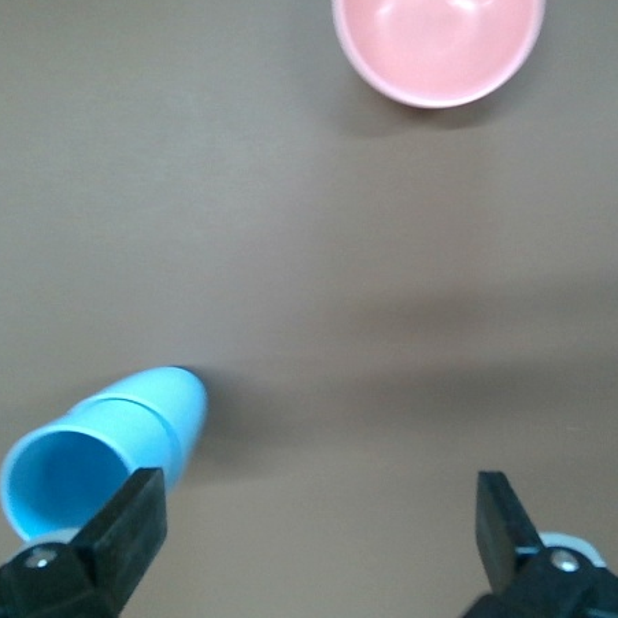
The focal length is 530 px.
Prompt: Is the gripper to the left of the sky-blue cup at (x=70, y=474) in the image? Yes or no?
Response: No

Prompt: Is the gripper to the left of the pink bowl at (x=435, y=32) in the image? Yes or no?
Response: Yes

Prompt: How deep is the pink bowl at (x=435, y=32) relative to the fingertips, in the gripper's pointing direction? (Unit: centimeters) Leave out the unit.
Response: 25.1

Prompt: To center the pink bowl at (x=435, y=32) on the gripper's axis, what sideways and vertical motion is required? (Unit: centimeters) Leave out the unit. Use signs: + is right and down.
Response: (6.7, -22.3)

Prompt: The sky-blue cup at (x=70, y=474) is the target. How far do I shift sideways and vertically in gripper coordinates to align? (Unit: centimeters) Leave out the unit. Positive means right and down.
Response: (-15.7, 6.3)

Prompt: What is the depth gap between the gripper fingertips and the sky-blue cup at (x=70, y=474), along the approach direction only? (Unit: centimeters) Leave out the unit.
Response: 13.6

